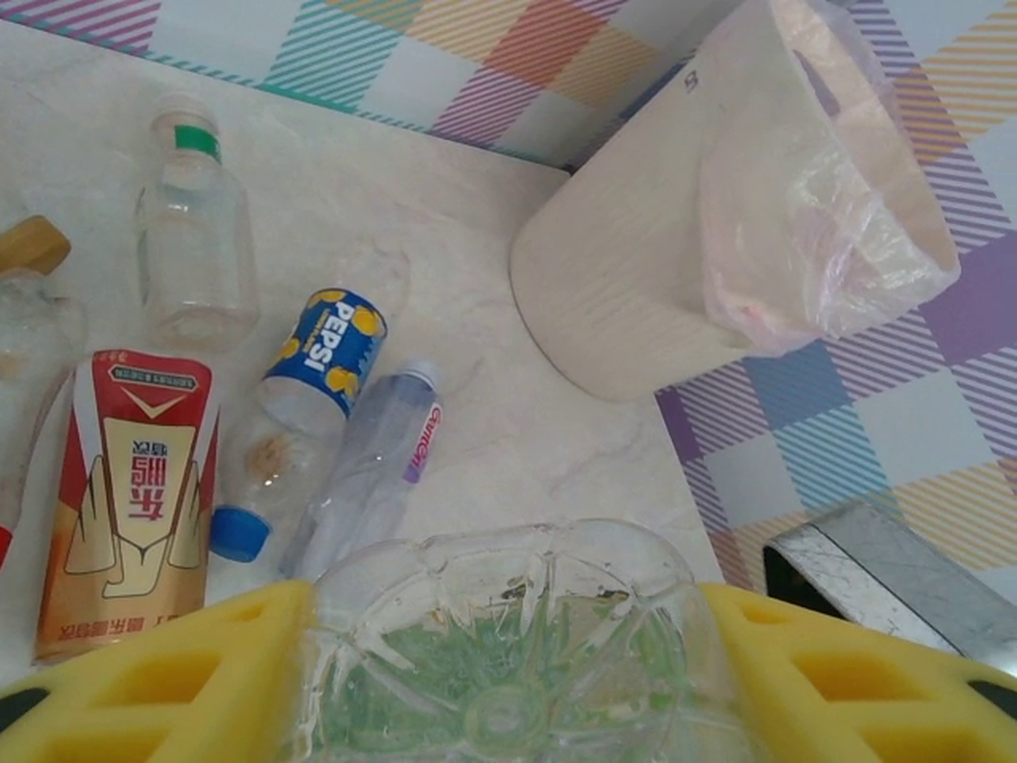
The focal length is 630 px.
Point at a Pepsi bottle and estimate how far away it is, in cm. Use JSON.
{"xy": [320, 374], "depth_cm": 36.3}
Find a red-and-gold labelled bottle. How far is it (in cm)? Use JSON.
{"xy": [126, 495], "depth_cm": 27.2}
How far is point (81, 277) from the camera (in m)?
0.36
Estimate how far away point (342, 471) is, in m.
0.38
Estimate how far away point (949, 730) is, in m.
0.06
